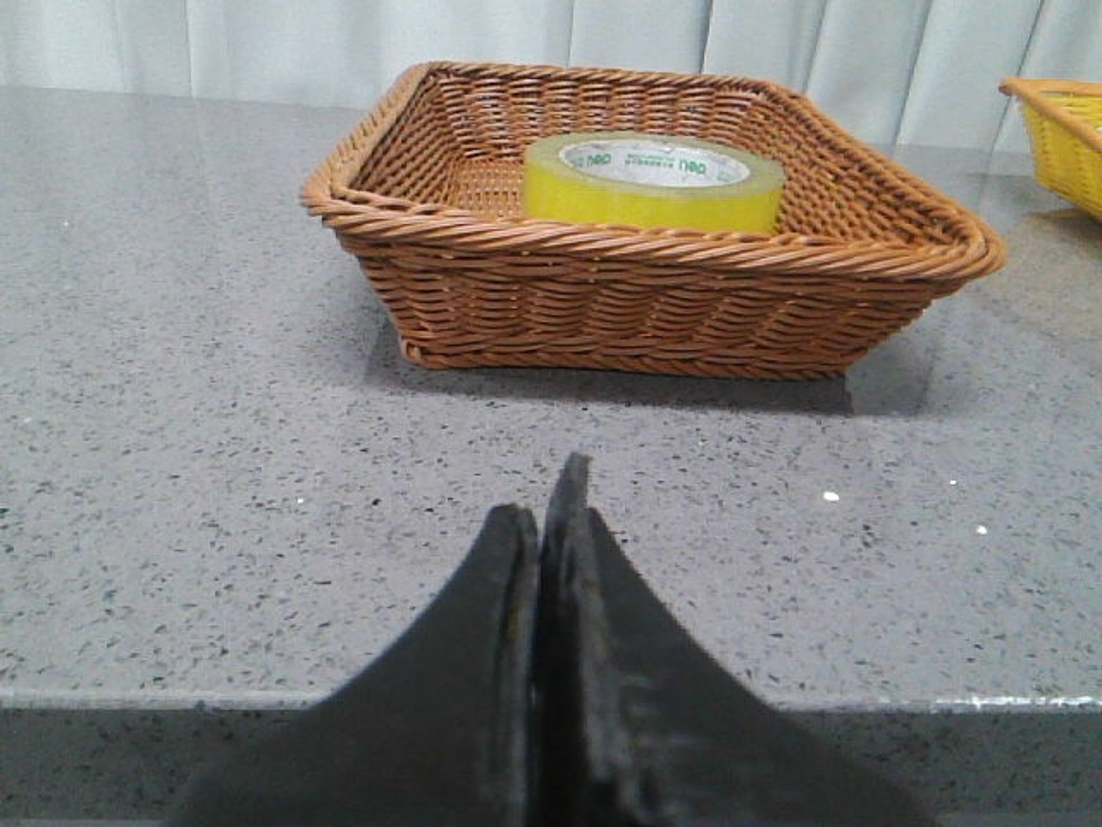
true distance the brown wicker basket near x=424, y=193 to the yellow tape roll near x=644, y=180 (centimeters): 11.0
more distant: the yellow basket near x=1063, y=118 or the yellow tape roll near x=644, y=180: yellow basket
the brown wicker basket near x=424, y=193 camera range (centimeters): 42.3
